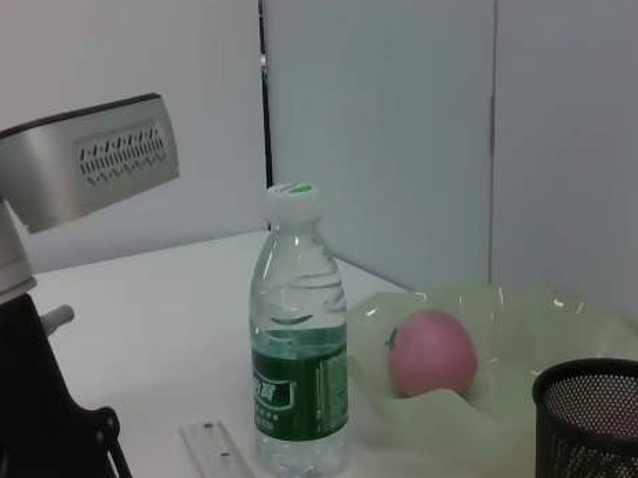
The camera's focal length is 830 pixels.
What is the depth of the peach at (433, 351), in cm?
59.6
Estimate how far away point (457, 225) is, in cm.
75.4
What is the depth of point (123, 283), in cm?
88.0
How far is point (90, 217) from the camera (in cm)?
95.8
